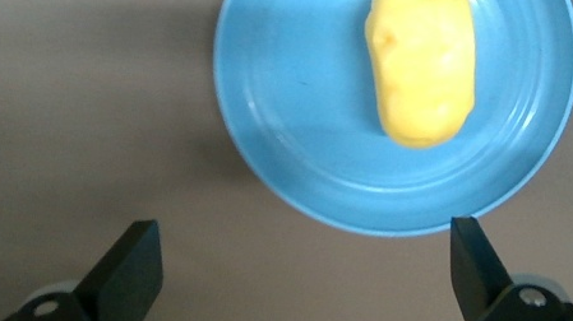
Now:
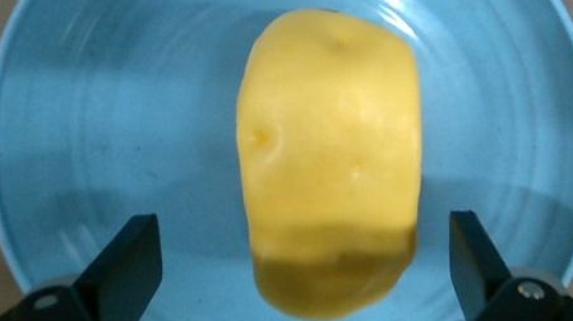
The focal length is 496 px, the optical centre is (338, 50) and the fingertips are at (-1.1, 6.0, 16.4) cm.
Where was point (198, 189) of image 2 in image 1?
[334, 88]
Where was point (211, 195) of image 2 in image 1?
[343, 91]
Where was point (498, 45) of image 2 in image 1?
out of view
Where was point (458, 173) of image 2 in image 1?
[495, 70]
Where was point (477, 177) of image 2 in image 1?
[506, 72]
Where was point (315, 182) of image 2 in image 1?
[421, 61]
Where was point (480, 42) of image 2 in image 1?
out of view
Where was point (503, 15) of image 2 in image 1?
out of view
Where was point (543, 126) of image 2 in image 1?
[544, 36]
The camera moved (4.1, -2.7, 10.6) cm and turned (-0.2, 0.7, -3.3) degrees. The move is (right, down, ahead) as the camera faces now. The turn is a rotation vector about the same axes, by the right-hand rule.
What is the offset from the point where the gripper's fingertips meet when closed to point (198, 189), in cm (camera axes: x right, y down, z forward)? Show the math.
Same point in image 1: (334, 88)
Lens distortion: small
Without the rotation = (334, 88) rotated by (0.2, -0.7, 3.3) degrees = (326, 86)
Disparity in x = 326 - 198 = 128 px
Pixels from centre = 326 - 338 = -12 px
Depth = (focal length * move right - pixels from centre * move ahead) / disparity = (496 * 4.1 - (-12) * 10.6) / 128 = (2033.6 - (-127.2)) / 128 = 2160.8 / 128 = 16.9 cm
Right of the camera = (x - centre x) * depth / focal length = (198 - 338) * 16.9 / 496 = -4.8 cm
Down from the camera = (y - centre y) * depth / focal length = (189 - 50) * 16.9 / 496 = 4.7 cm
Offset = (right, down, depth) - fingertips = (-4.8, 4.7, 16.9) - (-1.1, 6.0, 16.4) = (-3.7, -1.3, 0.5) cm
Would closing now pinch that exact spot? maybe
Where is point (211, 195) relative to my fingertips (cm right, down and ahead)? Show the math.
Same point in image 1: (343, 91)
Lens distortion: small
Without the rotation = (343, 91) rotated by (0.2, -0.7, 3.3) degrees = (335, 89)
Disparity in x = 335 - 211 = 124 px
Pixels from centre = 335 - 338 = -3 px
Depth = (focal length * move right - pixels from centre * move ahead) / disparity = (496 * 4.1 - (-3) * 10.6) / 124 = (2033.6 - (-31.8)) / 124 = 2065.4 / 124 = 16.7 cm
Right of the camera = (x - centre x) * depth / focal length = (211 - 338) * 16.7 / 496 = -4.3 cm
Down from the camera = (y - centre y) * depth / focal length = (195 - 50) * 16.7 / 496 = 4.9 cm
Offset = (right, down, depth) - fingertips = (-4.3, 4.9, 16.7) - (-1.1, 6.0, 16.4) = (-3.2, -1.1, 0.3) cm
Would closing now pinch that exact spot? maybe
